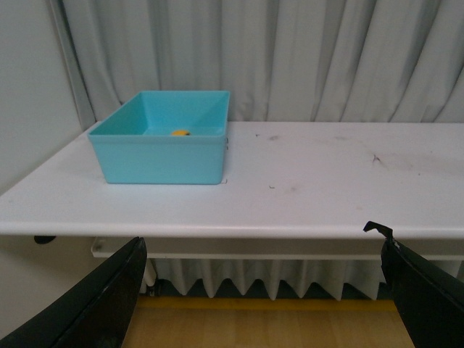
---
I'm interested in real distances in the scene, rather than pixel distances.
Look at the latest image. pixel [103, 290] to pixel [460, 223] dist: 57 cm
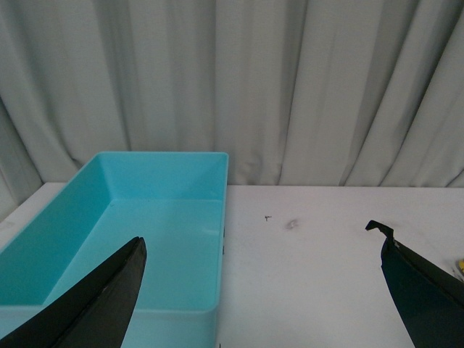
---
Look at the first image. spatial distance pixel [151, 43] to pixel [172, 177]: 36 cm
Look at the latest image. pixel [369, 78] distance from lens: 46 cm
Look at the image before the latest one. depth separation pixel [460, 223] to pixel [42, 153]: 16 cm
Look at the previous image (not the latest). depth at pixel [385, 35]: 67 cm
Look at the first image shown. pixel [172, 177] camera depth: 54 cm
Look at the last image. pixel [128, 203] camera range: 55 cm
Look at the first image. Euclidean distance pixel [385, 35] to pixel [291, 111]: 27 cm
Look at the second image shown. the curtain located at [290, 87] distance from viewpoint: 48 cm
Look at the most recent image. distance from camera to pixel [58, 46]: 44 cm
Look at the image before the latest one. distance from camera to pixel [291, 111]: 76 cm
